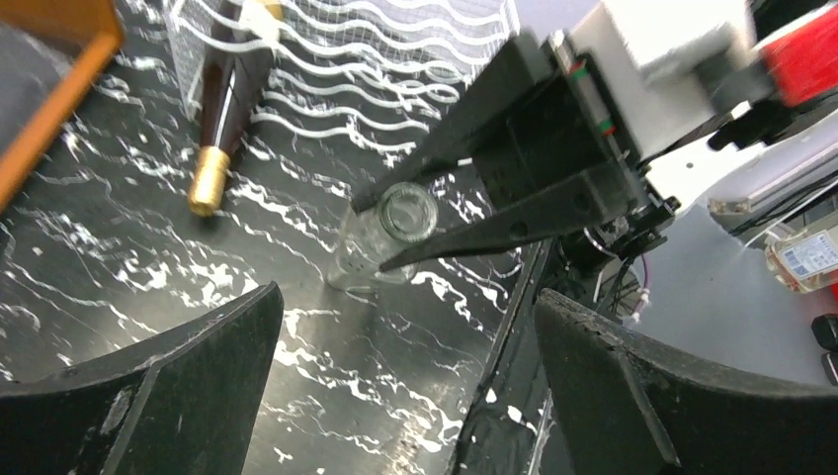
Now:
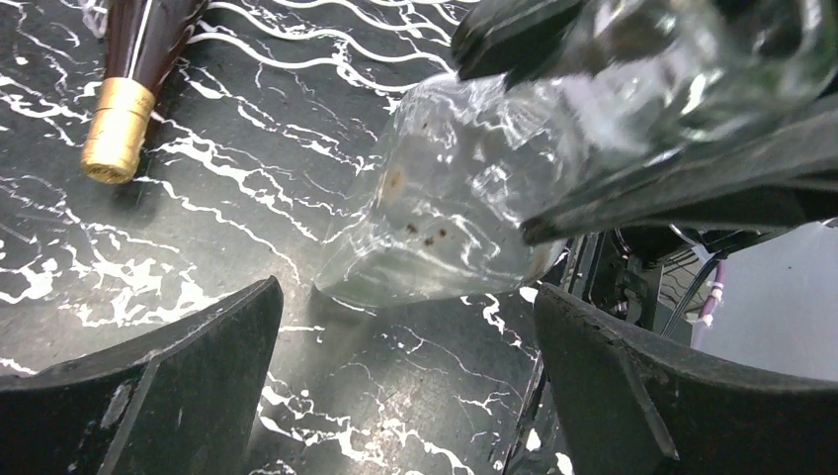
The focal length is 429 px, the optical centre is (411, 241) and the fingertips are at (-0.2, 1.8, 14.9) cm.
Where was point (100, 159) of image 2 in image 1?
[199, 199]
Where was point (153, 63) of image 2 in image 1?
[229, 136]
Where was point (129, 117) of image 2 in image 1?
[216, 172]
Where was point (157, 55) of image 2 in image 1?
[231, 131]
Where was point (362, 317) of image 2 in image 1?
[366, 305]
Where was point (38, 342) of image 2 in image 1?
[158, 314]
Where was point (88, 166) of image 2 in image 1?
[192, 203]
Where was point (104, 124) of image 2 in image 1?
[201, 175]
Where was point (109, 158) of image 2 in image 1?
[204, 198]
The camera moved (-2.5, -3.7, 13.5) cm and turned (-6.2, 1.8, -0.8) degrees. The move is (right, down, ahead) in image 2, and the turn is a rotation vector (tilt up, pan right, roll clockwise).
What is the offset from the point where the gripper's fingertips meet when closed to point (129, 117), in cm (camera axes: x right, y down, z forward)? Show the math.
In image 1: (216, 172)
Lens distortion: small
With the camera's turn undone = (216, 172) rotated by (6.2, -1.8, 0.8) degrees = (196, 119)
Shift in x = 196 - 129 = 67 px
Pixels from centre = 196 - 411 = -215 px
Depth = (focal length * move right - pixels from centre * move ahead) / shift = (429 * (-2.5) - (-215) * 13.5) / 67 = (-1072.5 - (-2902.5)) / 67 = 1830 / 67 = 27.3 cm
Right of the camera ~ -18.2 cm
Down from the camera ~ -8.0 cm
From the fingertips = (right, down, depth) - fingertips = (-18.2, -8.0, 27.3) - (-0.2, 1.8, 14.9) = (-18.0, -9.8, 12.4) cm
Is that point where the fingertips would close? no
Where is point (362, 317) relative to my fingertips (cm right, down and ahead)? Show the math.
In image 1: (366, 305)
Lens distortion: small
With the camera's turn undone = (366, 305) rotated by (6.2, -1.8, 0.8) degrees = (352, 258)
Shift in y = 258 - 317 = -59 px
Pixels from centre = 258 - 241 = 17 px
Depth = (focal length * move down - pixels from centre * move ahead) / shift = (429 * (-3.7) - 17 * 13.5) / (-59) = (-1587.3 - 229.5) / (-59) = -1816.8 / (-59) = 30.8 cm
Right of the camera = (x - centre x) * depth / focal length = (362 - 411) * 30.8 / 429 = -3.5 cm
Down from the camera = (y - centre y) * depth / focal length = (317 - 241) * 30.8 / 429 = 5.5 cm
From the fingertips = (right, down, depth) - fingertips = (-3.5, 5.5, 30.8) - (-0.2, 1.8, 14.9) = (-3.3, 3.7, 15.9) cm
Is that point where the fingertips would close? no
